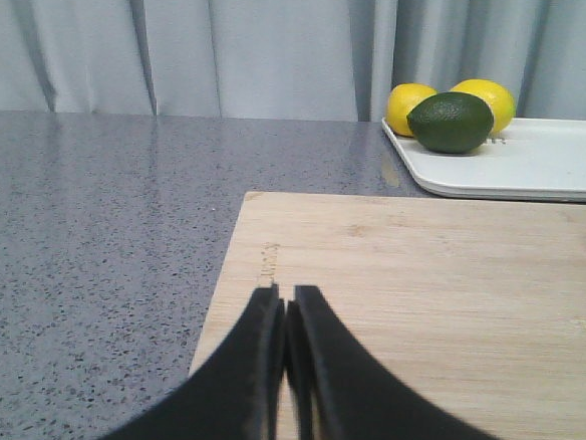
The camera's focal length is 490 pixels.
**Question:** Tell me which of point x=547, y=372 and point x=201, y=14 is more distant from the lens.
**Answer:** point x=201, y=14

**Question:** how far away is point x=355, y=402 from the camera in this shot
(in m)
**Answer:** 0.071

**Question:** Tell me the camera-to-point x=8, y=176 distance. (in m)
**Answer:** 0.444

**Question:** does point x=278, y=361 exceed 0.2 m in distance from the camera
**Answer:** No

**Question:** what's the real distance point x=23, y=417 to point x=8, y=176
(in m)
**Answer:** 0.311

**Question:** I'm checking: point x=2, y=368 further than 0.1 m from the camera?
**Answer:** Yes

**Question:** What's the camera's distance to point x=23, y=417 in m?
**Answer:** 0.198

